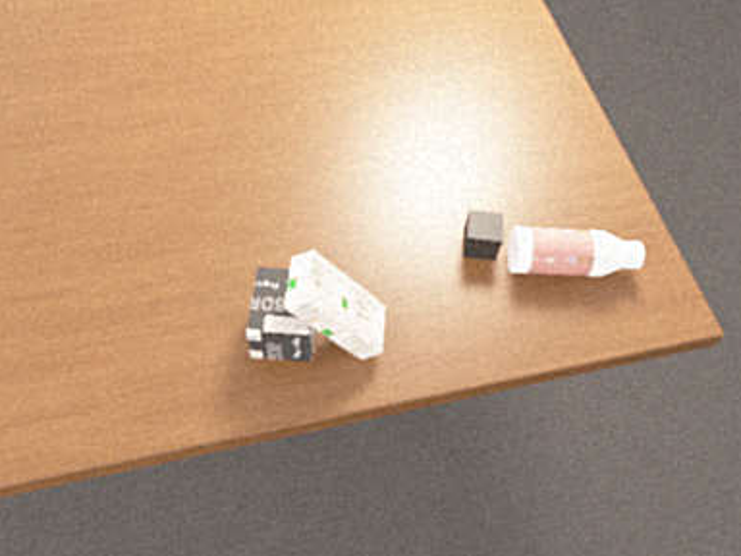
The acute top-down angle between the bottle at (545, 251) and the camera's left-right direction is 1 degree.
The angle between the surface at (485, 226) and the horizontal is 0 degrees.
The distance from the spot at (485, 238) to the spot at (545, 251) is 6.7 cm.
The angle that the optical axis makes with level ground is 58 degrees.
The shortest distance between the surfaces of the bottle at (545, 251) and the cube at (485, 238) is 1.2 cm.
